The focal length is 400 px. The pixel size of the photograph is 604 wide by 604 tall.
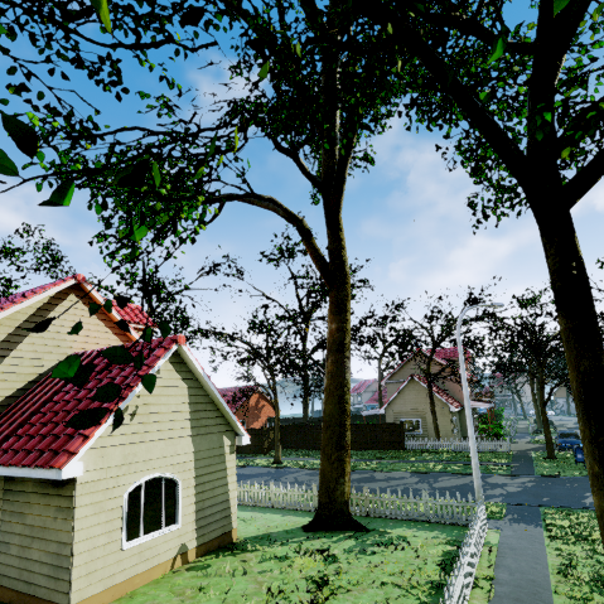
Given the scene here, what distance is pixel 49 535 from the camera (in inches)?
350

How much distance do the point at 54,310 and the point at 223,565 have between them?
33.8 ft

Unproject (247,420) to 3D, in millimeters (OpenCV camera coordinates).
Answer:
(-6800, 14838, 48903)

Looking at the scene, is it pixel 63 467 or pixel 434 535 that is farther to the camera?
pixel 434 535

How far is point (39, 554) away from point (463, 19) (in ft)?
52.1

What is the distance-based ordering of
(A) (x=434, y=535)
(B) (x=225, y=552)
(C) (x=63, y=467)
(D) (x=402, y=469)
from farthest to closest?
(D) (x=402, y=469), (A) (x=434, y=535), (B) (x=225, y=552), (C) (x=63, y=467)

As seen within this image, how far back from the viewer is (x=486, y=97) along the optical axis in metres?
5.44

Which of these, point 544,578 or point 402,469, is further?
point 402,469

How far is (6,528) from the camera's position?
969cm

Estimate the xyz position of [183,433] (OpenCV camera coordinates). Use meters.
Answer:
(-3.64, 4.05, 12.00)

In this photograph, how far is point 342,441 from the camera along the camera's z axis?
47.8 ft

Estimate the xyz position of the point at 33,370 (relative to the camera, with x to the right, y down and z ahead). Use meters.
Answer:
(-9.04, 2.33, 13.17)

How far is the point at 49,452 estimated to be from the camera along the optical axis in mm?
8964

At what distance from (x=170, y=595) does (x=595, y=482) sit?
941cm

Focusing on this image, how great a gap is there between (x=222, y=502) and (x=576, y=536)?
11.4 meters

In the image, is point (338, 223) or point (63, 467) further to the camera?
point (338, 223)

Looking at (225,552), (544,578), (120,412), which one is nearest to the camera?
(120,412)

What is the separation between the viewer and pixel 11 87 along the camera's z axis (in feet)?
12.6

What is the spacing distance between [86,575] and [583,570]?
12232 mm

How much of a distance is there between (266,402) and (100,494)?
44861 mm

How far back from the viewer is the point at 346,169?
1570 centimetres

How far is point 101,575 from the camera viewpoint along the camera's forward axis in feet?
29.3

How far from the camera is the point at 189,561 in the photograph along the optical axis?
445 inches
